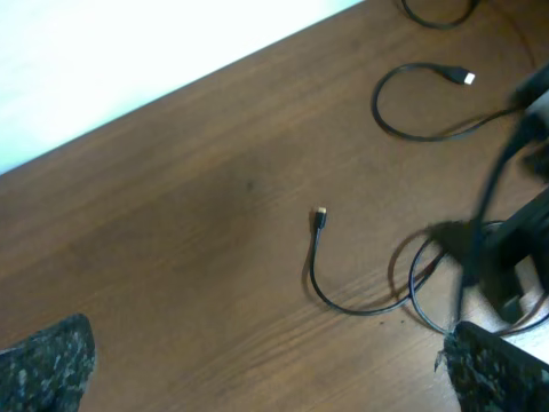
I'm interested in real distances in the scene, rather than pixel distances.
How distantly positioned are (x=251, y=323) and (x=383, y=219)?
0.739 ft

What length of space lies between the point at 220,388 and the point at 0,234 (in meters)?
0.38

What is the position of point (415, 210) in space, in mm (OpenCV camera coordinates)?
(195, 6, 510)

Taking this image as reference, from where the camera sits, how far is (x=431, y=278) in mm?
480

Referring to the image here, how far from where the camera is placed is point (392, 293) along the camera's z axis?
0.48 m

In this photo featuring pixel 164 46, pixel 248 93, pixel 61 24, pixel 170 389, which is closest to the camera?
pixel 61 24

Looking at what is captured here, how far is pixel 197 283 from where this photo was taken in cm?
49.0

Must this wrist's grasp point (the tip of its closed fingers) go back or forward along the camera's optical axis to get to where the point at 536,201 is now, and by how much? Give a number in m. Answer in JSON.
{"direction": "forward", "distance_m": 0.102}

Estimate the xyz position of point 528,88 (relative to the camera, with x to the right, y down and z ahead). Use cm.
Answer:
(12.1, -5.6, 17.3)

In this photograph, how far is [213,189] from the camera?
0.53 metres

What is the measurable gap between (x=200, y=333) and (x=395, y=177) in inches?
13.29

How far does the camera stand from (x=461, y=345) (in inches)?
3.59

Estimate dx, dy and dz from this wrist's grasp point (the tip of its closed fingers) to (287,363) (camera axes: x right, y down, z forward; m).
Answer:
(0.016, 0.159, 0.359)

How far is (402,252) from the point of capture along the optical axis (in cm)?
49.3

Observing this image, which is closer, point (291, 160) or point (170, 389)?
point (170, 389)

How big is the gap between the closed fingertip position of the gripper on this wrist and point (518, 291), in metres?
0.18

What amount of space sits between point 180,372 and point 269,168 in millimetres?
292

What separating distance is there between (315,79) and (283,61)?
0.204ft

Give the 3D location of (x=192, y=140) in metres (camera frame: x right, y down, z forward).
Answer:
(-0.122, -0.098, 0.558)

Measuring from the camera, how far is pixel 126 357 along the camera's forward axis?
1.522ft

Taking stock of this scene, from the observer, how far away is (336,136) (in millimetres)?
551

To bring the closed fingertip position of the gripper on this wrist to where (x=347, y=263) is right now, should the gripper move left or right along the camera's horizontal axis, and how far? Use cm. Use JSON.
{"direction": "right", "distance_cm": 9.6}

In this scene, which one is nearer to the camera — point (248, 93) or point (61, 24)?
point (61, 24)

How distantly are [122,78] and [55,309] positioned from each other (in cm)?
32.4

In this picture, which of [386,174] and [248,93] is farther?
[248,93]

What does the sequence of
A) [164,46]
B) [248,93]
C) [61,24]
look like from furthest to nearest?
1. [248,93]
2. [164,46]
3. [61,24]

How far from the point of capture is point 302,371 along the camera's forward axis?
0.45 metres
